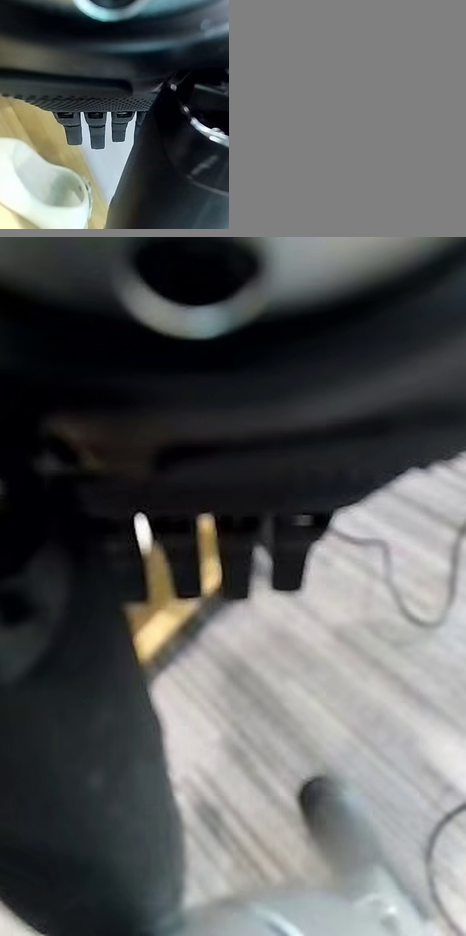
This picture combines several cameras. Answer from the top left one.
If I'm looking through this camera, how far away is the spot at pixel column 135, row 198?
About 0.067 m from the camera.

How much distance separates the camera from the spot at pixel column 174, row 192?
Roughly 0.056 m from the viewpoint.

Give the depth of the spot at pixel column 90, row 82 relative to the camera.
That's 0.059 m.

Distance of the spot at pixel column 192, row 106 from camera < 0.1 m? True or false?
True.

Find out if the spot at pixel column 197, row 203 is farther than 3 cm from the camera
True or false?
True.

